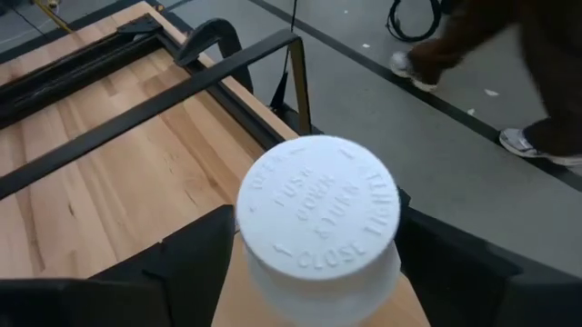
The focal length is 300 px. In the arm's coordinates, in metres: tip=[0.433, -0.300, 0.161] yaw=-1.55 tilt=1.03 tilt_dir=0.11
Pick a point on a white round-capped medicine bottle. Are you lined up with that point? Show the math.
White round-capped medicine bottle: pixel (318, 222)
Where the gripper would land if lowered vertically: (315, 216)
Offset right in the picture ~ 0.002 m
Offset up in the picture ~ -0.012 m
Picture right, in the arm's axes = (cos(yaw), sin(yaw)) = (cos(-1.55), sin(-1.55)) = (0.021, -1.000)
Picture up, in the arm's axes = (-sin(yaw), cos(yaw)) = (1.000, 0.021)
Move = offset right * picture right + offset up * picture up = 0.002 * (0.021, -1.000) + (-0.012) * (1.000, 0.021) = (-0.012, -0.002) m
New position = tip + move = (0.433, -0.300) + (-0.012, -0.002) = (0.421, -0.302) m
Distance to move = sqrt((-0.012)**2 + (-0.002)**2) = 0.012 m
Lined up (within 0.02 m)? 0.012 < 0.02, so yes
